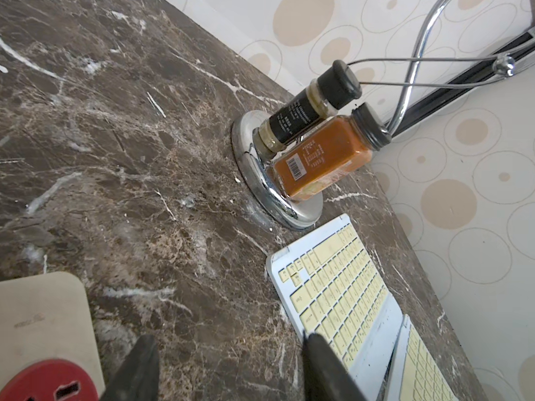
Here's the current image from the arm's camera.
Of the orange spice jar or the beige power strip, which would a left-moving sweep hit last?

the beige power strip

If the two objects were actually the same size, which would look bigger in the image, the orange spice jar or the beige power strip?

the beige power strip

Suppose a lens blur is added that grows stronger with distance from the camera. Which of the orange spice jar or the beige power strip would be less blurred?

the beige power strip

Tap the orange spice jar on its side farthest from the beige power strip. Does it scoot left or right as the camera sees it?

left

